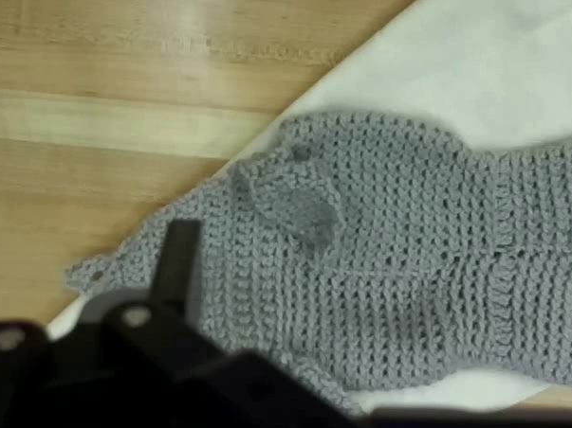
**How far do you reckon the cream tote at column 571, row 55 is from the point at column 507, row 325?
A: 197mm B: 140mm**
B

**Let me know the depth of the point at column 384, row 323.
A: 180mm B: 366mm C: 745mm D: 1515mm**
B

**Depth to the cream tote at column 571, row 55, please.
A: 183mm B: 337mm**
B

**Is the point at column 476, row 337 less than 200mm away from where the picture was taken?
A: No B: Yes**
A

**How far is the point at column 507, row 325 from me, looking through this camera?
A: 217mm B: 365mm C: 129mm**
B

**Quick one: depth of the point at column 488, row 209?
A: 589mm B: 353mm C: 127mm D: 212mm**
B

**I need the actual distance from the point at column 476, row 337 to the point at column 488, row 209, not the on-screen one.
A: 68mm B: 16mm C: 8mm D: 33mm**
A

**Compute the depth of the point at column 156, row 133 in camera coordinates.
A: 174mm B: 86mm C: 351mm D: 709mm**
C

